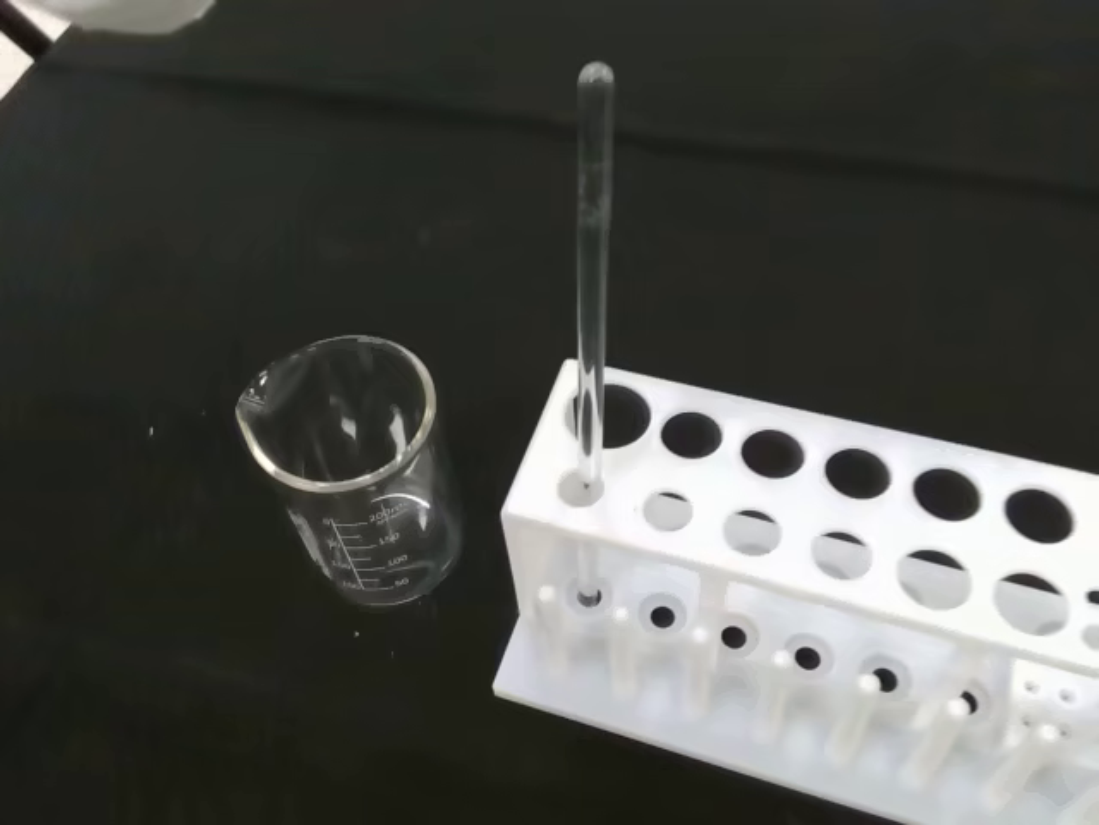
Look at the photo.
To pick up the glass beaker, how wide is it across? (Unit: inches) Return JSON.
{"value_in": 2.4}
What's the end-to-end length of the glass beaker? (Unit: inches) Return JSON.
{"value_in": 4.4}
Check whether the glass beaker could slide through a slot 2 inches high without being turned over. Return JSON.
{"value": false}
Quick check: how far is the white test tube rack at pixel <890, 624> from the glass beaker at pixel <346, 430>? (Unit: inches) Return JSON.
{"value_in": 8.4}
